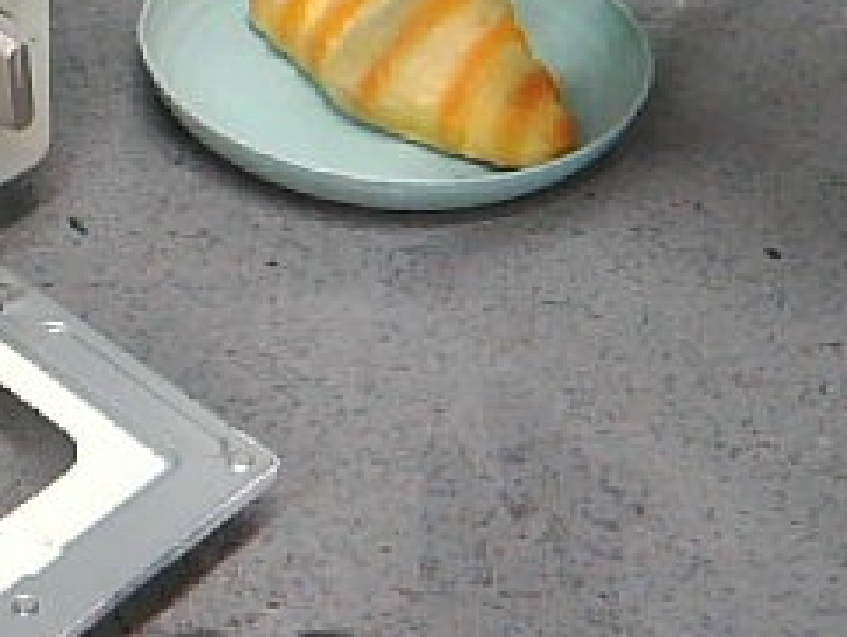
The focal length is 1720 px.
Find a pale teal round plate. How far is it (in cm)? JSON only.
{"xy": [246, 103], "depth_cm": 65.8}
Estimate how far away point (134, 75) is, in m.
0.674
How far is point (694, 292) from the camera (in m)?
0.591
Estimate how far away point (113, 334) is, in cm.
55.3
